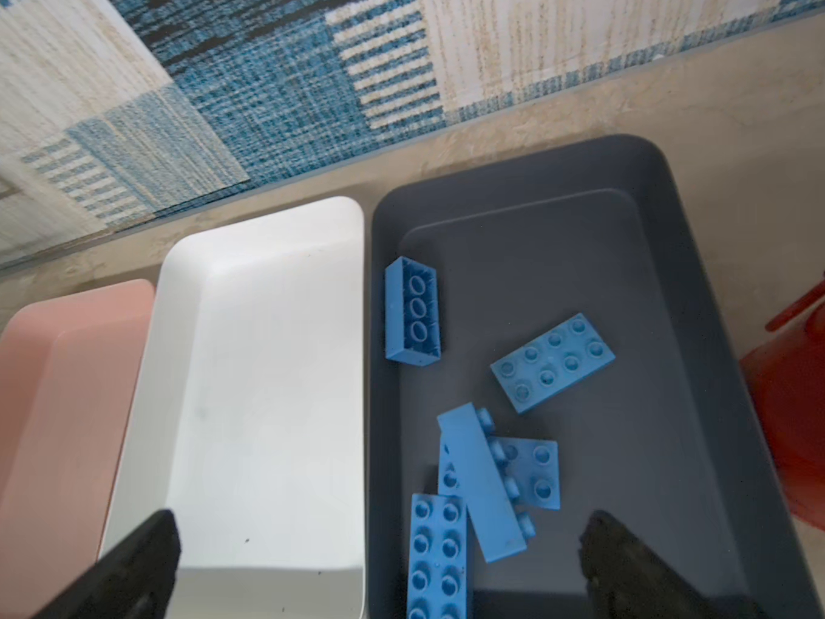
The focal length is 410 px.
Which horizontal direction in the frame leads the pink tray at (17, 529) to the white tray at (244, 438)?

Right.

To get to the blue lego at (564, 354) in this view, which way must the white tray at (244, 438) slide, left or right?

Right.

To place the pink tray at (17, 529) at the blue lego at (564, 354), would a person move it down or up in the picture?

Up.

